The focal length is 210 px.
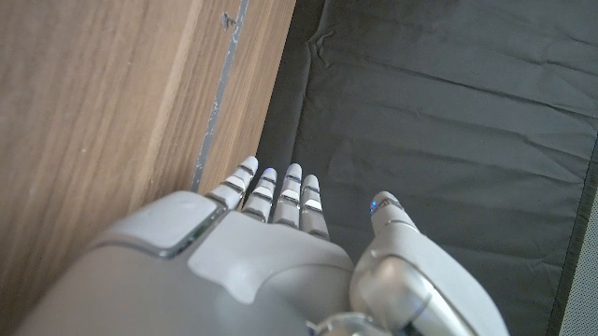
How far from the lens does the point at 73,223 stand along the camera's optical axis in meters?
0.111

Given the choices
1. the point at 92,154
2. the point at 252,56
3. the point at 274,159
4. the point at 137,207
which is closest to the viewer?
the point at 92,154

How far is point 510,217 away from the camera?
511mm

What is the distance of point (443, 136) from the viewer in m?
0.500

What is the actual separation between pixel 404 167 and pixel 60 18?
0.537m

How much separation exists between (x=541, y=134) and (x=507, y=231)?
0.235 metres

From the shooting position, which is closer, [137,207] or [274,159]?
[137,207]

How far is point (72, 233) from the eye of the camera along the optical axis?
0.367ft

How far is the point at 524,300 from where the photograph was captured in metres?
0.518

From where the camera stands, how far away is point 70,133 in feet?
0.325

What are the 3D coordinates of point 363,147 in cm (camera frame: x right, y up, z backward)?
(14.3, 6.0, -49.4)

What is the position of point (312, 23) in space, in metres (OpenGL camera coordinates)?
(0.024, 0.336, -0.497)

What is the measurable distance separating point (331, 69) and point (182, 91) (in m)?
0.401

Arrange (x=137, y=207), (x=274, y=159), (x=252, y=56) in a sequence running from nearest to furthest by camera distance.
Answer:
1. (x=137, y=207)
2. (x=252, y=56)
3. (x=274, y=159)

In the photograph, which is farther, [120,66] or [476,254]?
[476,254]

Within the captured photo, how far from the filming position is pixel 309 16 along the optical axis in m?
0.497

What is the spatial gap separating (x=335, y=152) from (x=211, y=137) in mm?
309

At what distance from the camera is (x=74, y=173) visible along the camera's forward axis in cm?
10.5

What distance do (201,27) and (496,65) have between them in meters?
0.659

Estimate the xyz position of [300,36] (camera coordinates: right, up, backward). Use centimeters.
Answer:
(-0.5, 30.6, -49.5)

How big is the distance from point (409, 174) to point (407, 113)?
0.442ft

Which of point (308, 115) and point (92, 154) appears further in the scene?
point (308, 115)

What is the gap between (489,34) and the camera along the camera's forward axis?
0.503 m
